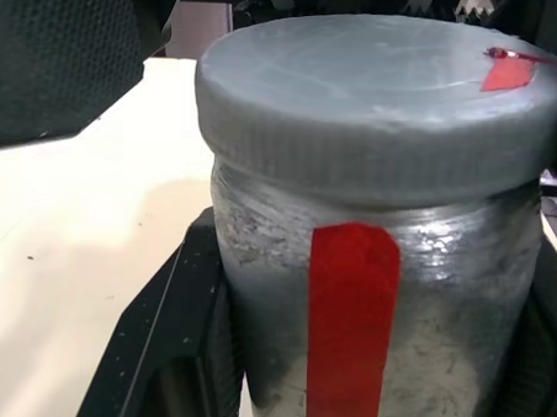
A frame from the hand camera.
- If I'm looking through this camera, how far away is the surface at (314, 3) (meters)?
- Its depth is about 0.108m.
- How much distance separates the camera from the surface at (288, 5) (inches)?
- I'd estimate 4.3in.
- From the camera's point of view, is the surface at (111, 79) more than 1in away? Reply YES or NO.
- YES
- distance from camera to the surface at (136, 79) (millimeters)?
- 86mm, roughly.
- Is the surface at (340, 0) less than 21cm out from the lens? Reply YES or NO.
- YES
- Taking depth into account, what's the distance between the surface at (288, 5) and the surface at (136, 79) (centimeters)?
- Close to 4.3cm.
